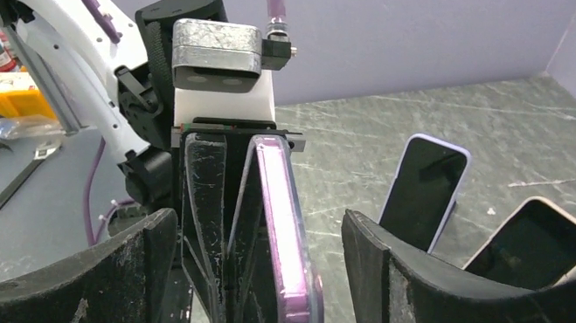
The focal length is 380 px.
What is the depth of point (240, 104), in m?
0.22
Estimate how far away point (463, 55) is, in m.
0.76
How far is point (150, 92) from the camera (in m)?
0.33
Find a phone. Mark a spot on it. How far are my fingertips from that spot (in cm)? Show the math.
Where the fingertips would meet: pixel (259, 217), depth ≈ 14.9 cm
Phone: pixel (435, 162), depth ≈ 44.7 cm
Forward = object depth − fingertip depth = 44.7 − 14.9 = 29.8 cm
Right of the fingertips ≈ 19.6 cm
Down from the fingertips ≈ -2.7 cm
Total distance = √(forward² + right² + down²) = √(29.8² + 19.6² + (-2.7)²) = 35.8 cm
